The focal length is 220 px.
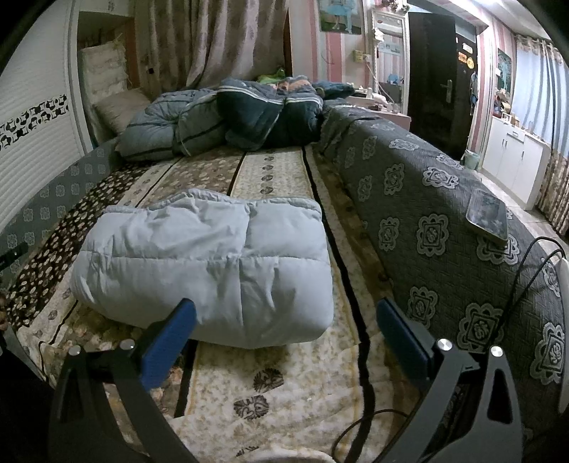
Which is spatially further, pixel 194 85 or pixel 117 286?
pixel 194 85

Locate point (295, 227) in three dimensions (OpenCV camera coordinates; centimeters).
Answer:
(1.7, -1.2, 35.2)

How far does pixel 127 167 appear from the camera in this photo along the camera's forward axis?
120.6 centimetres

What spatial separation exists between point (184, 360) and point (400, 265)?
424mm

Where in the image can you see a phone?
(487, 217)

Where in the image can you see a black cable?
[526,285]

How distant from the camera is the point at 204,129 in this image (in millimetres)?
1102

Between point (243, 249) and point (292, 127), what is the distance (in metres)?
0.902

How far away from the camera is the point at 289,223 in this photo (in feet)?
1.171

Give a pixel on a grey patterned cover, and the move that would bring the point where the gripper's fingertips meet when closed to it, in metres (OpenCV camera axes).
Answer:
(445, 221), offset (0.248, -0.057, 0.143)

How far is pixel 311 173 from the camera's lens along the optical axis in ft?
2.607

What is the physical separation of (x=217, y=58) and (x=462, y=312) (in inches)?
90.46

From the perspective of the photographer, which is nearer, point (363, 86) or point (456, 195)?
point (456, 195)

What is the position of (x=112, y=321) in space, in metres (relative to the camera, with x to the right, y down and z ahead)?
(-0.388, 0.195, 0.348)

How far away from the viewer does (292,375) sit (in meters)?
0.283

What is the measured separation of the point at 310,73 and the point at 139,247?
83.11 inches

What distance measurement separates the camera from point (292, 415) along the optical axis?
0.755 ft

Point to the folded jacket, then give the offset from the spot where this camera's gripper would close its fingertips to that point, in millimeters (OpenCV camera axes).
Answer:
(213, 264), offset (-103, 6, 174)

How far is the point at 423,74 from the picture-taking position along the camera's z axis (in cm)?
149.8

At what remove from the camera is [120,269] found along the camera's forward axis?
301 mm

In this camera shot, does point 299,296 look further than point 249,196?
No
